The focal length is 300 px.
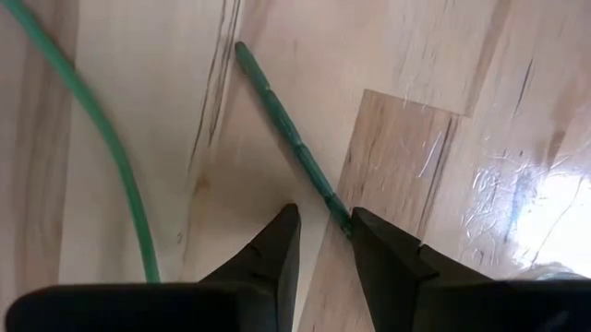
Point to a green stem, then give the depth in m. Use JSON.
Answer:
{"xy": [289, 132], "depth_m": 0.094}

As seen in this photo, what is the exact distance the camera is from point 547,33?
0.10 meters

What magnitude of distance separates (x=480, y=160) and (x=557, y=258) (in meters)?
0.07

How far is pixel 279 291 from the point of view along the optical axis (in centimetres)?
6.1

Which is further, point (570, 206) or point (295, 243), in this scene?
point (570, 206)

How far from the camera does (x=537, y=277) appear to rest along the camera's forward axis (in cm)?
13.1

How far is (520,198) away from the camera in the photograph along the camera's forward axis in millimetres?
118

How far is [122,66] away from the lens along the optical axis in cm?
8.3

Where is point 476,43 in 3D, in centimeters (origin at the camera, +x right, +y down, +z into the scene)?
(5.8, -4.0, 9.8)

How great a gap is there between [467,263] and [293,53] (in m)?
0.11

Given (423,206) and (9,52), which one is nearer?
(9,52)

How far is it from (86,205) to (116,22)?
0.06 m

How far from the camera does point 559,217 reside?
12.4 cm

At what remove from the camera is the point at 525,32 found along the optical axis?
0.328 ft

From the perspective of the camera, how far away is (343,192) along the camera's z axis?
0.342ft

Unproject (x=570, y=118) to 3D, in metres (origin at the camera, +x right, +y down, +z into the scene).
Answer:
(0.101, -0.018, 0.112)

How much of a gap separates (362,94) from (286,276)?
0.197ft
